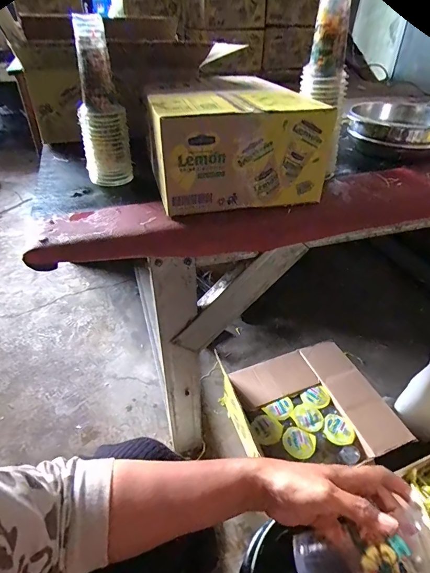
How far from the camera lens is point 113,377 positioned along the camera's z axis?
1.06m

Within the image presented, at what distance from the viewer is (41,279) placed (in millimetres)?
1371

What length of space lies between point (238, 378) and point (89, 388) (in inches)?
18.46

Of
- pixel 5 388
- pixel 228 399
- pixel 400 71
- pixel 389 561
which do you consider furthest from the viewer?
pixel 400 71

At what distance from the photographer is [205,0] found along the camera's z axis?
1.15 m

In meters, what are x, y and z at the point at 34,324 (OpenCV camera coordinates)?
(-0.648, 0.138, 1.212)

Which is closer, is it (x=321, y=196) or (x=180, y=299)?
(x=321, y=196)

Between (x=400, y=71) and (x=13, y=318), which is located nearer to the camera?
(x=13, y=318)

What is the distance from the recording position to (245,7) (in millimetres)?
1168

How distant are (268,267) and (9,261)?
4.216 ft

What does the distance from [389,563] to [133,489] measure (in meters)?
0.23

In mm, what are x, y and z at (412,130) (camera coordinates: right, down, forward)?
(380, -300, 652)

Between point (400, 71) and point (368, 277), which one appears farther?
point (400, 71)

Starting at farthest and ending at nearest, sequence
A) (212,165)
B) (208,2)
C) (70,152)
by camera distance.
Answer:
(208,2) → (70,152) → (212,165)

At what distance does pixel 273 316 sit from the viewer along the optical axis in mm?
1176

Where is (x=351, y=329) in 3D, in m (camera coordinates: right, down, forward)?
(0.480, 0.150, 1.190)

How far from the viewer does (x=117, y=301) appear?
4.384 ft

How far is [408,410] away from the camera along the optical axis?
0.82 metres

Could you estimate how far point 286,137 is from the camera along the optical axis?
1.473 feet

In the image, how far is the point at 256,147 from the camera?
447 mm

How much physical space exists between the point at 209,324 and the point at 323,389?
445 millimetres

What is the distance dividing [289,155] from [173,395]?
53.8 cm

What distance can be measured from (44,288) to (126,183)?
95.3 cm
